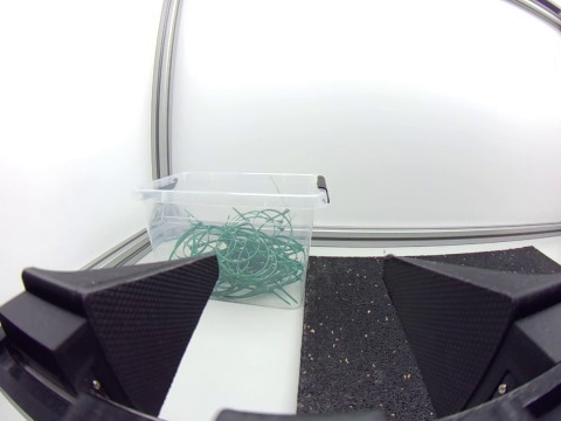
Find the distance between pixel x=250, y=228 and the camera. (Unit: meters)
It's about 0.335 m away.
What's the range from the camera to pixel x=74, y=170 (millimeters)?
348 mm or so.
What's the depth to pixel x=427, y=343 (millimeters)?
Close to 72 mm.
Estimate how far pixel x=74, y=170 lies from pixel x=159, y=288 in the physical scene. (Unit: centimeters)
It comes to 42.7 cm.
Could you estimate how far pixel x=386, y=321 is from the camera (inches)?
It's about 12.4 in away.
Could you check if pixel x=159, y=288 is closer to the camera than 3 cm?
No.
